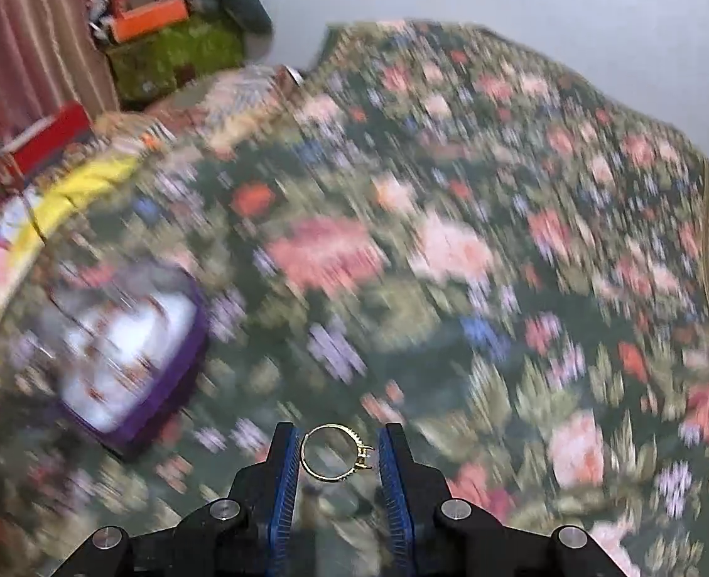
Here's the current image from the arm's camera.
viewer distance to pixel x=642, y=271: 39 cm
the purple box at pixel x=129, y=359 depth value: 17 cm
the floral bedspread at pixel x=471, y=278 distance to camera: 22 cm
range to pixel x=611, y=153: 47 cm
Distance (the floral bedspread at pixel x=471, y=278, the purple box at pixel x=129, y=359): 19 cm
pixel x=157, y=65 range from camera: 120 cm
